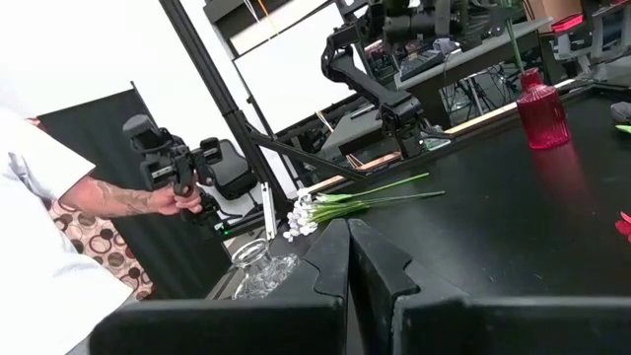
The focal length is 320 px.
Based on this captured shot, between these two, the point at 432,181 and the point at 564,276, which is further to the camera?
the point at 432,181

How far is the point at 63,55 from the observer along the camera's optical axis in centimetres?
230.4

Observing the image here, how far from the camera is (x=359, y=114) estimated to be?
4.698 feet

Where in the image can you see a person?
(59, 237)

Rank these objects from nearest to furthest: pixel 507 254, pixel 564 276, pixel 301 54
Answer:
pixel 564 276 < pixel 507 254 < pixel 301 54

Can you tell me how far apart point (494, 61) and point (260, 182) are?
80.0 cm

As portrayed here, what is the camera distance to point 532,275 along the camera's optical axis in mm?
307

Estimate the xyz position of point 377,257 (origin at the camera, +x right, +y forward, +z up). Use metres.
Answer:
(0.013, 0.075, -0.019)

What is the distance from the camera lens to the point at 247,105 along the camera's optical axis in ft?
11.36

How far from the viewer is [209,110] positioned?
322.1cm

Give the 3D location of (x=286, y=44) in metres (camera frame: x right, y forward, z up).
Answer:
(-0.372, 3.319, 1.387)

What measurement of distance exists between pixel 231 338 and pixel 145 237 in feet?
8.37

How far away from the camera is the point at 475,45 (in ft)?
3.52

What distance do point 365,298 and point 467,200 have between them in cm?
46.1

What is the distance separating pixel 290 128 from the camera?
3443 mm

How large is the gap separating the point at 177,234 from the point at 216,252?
364 mm

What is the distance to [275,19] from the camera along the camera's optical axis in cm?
332.3

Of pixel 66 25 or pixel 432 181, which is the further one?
pixel 66 25
